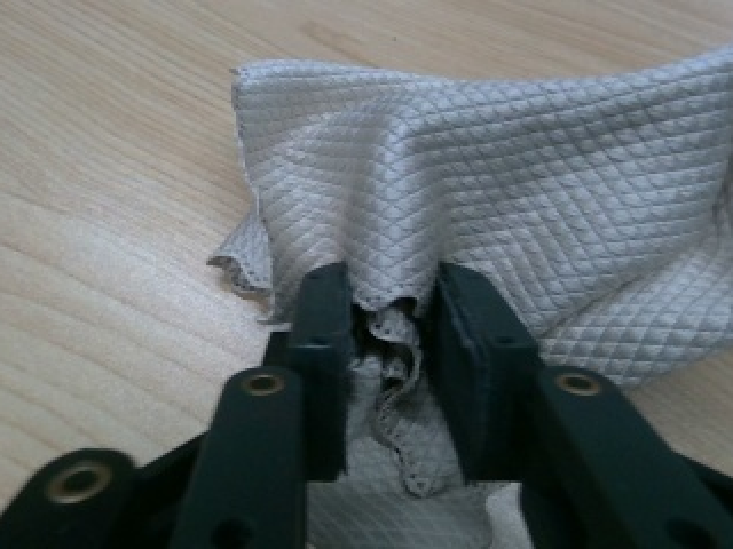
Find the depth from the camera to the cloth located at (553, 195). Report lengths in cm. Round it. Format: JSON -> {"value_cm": 10}
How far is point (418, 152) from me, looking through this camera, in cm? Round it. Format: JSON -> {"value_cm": 9}
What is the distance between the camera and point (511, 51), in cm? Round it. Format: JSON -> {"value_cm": 16}
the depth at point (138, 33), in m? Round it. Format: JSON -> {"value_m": 0.15}
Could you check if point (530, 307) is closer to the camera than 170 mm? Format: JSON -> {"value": true}
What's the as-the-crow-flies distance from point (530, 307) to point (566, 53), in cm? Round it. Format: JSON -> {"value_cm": 10}
